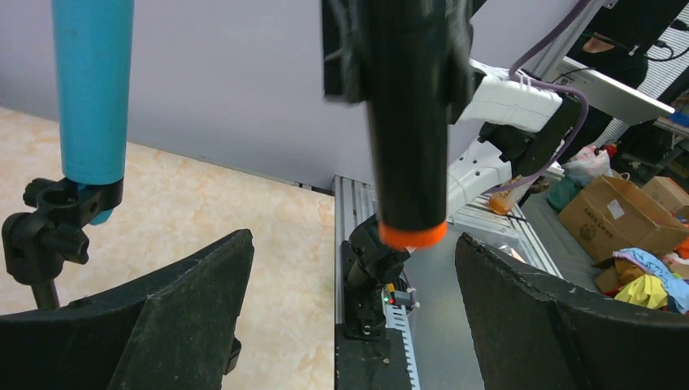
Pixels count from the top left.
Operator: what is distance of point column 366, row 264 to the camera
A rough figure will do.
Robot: approximately 52 centimetres
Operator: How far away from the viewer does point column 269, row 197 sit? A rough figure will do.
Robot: approximately 71 centimetres
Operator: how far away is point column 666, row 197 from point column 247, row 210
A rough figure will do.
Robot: approximately 356 centimetres
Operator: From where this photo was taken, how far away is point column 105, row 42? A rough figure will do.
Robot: approximately 18 centimetres
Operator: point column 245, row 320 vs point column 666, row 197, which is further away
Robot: point column 666, row 197
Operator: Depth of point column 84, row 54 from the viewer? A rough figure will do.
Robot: approximately 17 centimetres
